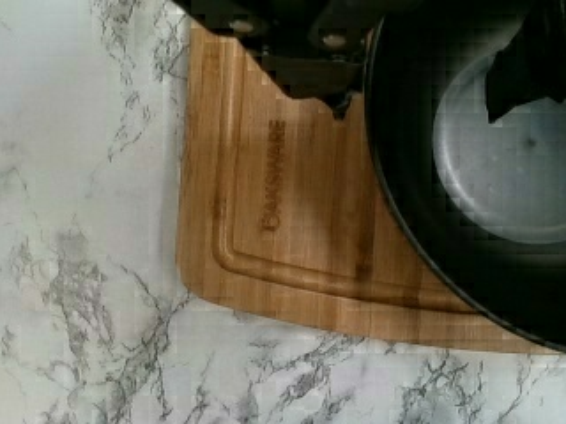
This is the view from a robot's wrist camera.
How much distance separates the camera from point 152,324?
257 millimetres
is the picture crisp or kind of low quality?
low quality, a bit blurry and blocky
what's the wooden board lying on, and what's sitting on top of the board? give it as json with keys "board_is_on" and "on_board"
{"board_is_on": "marble-patterned surface", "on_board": "black pan"}
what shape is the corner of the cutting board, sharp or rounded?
rounded
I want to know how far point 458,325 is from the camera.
234 millimetres
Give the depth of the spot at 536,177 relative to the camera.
241 millimetres
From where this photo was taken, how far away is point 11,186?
264 millimetres
